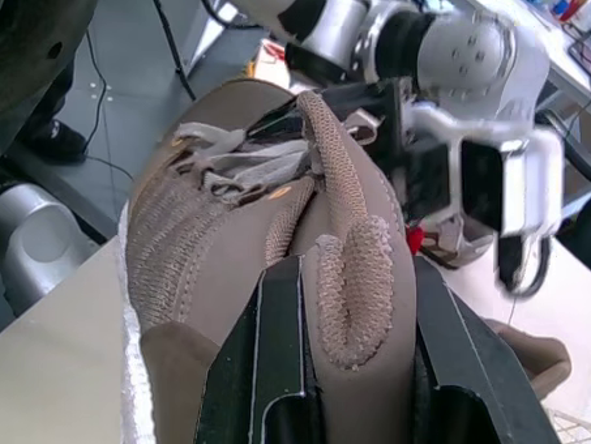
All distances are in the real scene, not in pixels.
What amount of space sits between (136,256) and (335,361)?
9.4 centimetres

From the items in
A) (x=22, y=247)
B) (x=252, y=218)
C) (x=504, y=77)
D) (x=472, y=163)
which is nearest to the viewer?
(x=252, y=218)

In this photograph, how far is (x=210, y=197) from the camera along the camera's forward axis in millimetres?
140

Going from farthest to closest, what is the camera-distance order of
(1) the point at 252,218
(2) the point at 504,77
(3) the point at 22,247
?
(3) the point at 22,247
(2) the point at 504,77
(1) the point at 252,218

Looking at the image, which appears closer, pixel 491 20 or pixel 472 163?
pixel 472 163

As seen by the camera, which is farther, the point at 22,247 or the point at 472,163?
the point at 22,247

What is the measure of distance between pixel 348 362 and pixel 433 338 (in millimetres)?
11

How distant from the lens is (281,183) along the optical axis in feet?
0.43

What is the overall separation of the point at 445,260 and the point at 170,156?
1.477ft

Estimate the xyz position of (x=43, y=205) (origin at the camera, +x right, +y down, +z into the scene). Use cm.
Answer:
(-26.0, -1.6, 53.2)

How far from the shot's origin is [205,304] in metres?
0.11

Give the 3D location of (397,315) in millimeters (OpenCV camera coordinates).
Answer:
(14, 12, 66)

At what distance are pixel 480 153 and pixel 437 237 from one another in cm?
32.5

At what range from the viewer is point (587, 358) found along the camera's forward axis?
0.63 meters

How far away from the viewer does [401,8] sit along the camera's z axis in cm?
38.5

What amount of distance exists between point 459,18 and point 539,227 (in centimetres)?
17.5

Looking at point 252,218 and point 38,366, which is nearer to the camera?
point 252,218

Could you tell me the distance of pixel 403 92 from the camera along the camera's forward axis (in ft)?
0.82

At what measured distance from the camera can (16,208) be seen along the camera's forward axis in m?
0.52

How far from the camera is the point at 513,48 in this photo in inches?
12.82

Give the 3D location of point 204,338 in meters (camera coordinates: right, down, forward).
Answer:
(-0.020, 0.025, 0.109)

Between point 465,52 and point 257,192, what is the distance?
260 millimetres

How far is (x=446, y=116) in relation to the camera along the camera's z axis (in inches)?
10.23
